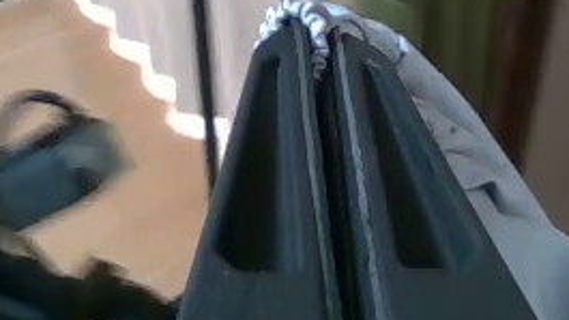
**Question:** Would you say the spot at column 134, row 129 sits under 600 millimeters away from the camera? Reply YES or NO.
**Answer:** NO

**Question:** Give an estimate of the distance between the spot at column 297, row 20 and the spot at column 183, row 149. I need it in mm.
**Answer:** About 1237 millimeters.

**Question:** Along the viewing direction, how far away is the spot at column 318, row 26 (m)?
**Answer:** 0.124 meters or so.

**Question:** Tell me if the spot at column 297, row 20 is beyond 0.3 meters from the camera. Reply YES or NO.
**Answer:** NO

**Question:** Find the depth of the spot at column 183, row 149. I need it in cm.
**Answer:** Depth: 134.8 centimeters.

